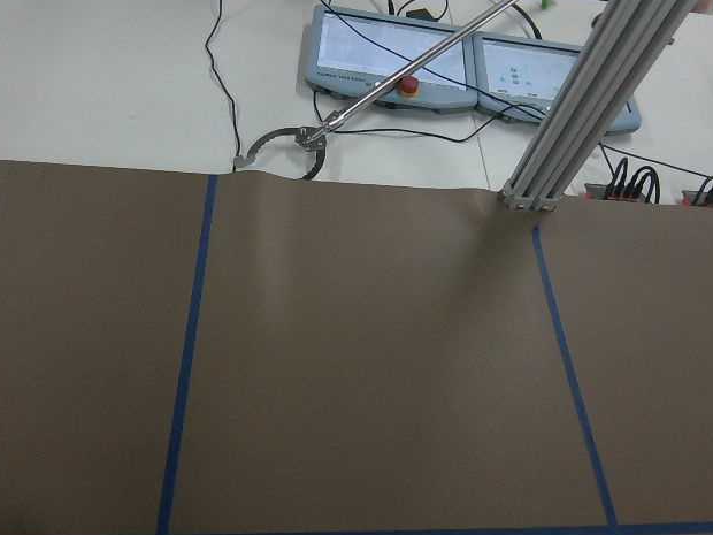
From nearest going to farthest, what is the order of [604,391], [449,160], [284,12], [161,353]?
1. [161,353]
2. [604,391]
3. [449,160]
4. [284,12]

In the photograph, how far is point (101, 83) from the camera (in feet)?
2.794

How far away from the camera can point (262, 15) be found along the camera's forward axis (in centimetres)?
100.7

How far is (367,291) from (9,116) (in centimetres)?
61.3

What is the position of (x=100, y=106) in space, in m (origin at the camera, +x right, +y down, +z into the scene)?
(-0.394, -0.248, 0.825)

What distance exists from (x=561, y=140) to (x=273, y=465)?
17.49 inches

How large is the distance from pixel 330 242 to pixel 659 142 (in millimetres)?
703

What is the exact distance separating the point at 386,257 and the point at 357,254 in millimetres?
35

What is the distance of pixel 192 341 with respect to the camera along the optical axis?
53.1 cm

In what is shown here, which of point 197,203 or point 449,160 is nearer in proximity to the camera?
point 197,203

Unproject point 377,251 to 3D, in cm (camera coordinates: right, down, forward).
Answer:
(2.5, -1.9, 62.0)

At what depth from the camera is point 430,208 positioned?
66.6cm

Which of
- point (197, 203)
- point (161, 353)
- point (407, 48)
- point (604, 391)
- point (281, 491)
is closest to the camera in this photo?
point (281, 491)

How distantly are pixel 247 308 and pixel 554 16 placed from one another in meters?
0.986

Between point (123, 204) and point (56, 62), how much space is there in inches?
16.71

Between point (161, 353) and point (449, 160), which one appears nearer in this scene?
point (161, 353)

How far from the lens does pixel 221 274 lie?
576 millimetres

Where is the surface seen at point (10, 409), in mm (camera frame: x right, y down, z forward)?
(-307, 126, 473)

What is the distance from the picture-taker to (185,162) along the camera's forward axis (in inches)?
31.06

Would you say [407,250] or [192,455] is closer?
[192,455]

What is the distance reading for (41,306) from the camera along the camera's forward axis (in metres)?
0.529

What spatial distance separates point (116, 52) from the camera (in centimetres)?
89.6

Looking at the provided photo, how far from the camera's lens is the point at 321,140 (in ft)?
2.656
